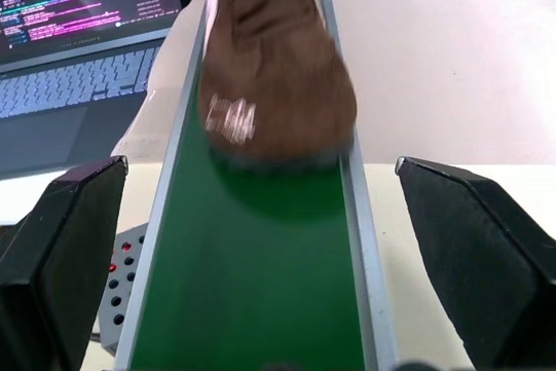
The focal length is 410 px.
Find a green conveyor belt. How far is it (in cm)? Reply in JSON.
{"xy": [290, 288], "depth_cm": 12.2}
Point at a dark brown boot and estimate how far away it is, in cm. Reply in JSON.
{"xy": [276, 99], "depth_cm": 14.5}
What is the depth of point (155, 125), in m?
0.322
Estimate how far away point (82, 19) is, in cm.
54.4
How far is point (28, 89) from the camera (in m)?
0.536
